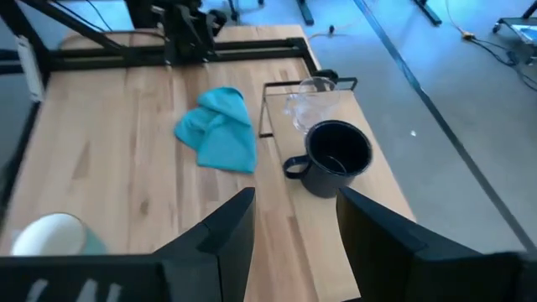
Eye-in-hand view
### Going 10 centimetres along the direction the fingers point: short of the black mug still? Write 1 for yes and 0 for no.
1

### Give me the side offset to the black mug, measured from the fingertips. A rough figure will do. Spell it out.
Right: ten centimetres.

